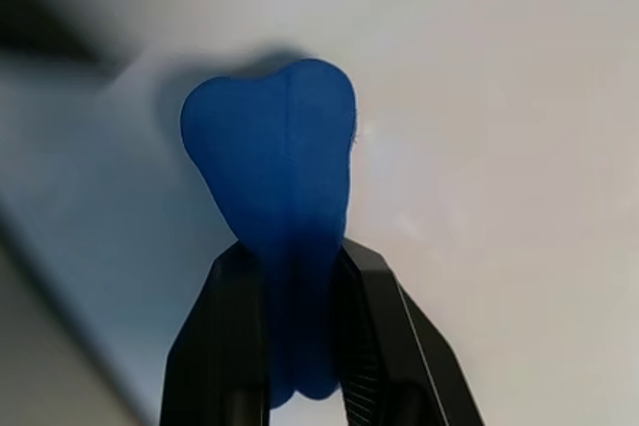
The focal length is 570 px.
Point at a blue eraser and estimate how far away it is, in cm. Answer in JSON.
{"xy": [268, 138], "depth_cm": 11.6}
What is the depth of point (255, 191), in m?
0.12
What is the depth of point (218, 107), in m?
0.11
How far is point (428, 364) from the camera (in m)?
0.09
